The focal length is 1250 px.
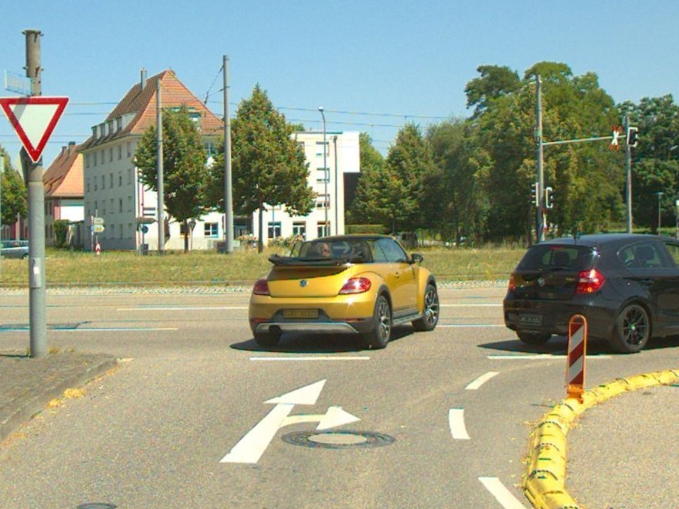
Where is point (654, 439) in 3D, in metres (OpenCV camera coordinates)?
(2.29, 1.28, 9.42)

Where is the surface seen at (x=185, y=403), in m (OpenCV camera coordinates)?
(-1.38, 1.28, 11.16)

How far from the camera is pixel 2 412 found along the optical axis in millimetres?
9529

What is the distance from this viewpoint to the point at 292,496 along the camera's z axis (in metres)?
7.27

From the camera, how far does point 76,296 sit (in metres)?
27.2

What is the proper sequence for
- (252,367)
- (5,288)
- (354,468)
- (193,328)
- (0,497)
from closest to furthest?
(0,497) → (354,468) → (252,367) → (193,328) → (5,288)

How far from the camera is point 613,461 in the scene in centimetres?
860

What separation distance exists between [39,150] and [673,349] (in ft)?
26.5

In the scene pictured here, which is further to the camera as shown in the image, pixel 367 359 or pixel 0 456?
pixel 367 359

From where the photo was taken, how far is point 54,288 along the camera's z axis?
28.9 m

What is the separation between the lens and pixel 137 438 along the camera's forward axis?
927 centimetres

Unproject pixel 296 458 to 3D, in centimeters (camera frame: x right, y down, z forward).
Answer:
(-30, 131, 847)

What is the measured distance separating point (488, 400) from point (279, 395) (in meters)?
1.90

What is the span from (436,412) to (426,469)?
2.47 metres

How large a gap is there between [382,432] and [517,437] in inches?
39.6

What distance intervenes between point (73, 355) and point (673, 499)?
852 cm

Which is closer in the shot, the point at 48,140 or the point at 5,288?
the point at 48,140

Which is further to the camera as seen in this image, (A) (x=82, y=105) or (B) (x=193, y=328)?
(B) (x=193, y=328)

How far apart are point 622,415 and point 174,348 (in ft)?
24.3

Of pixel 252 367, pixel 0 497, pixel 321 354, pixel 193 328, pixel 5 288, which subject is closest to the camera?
pixel 0 497

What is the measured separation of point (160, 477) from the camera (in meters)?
7.77

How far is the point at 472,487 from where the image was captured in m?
7.54

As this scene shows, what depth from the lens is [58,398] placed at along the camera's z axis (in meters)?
11.2
